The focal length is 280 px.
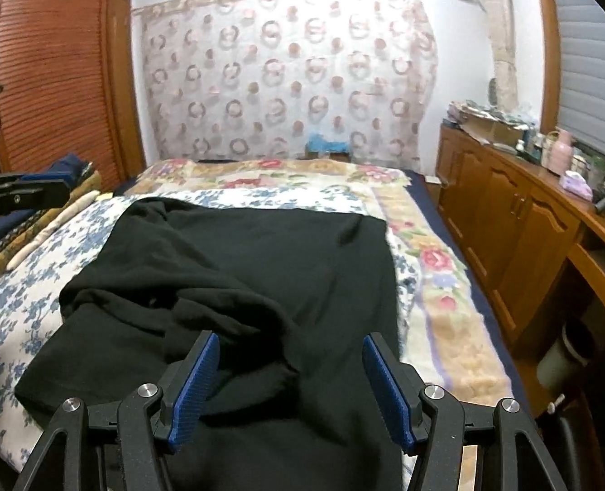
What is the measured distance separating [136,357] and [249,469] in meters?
0.116

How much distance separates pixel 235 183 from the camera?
126.5cm

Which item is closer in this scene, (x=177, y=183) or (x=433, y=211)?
(x=433, y=211)

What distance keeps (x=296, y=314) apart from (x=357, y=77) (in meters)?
2.048

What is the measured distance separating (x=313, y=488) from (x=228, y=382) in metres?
0.082

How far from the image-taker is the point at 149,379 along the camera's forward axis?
0.154 meters

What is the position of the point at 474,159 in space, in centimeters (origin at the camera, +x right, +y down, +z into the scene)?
(103.8, -53.5, 140.3)

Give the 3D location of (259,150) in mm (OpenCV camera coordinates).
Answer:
(-332, -754, 2117)

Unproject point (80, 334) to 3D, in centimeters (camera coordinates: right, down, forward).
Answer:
(-18.5, 7.2, 17.1)

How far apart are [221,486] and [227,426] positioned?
3.9 centimetres

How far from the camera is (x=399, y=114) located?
182.4 centimetres

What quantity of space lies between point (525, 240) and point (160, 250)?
4.283ft

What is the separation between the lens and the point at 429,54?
1.544 meters

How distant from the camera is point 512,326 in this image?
0.956 meters

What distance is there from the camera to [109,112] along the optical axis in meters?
1.074

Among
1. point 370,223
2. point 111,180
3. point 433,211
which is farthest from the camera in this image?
point 111,180

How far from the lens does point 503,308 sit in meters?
1.056

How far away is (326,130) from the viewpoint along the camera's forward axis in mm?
1994

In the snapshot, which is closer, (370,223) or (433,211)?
(370,223)

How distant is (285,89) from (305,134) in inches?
15.12

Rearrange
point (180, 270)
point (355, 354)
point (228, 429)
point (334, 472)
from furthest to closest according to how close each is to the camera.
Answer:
point (180, 270), point (355, 354), point (228, 429), point (334, 472)

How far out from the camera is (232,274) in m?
0.240

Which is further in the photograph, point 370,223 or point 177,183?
point 177,183
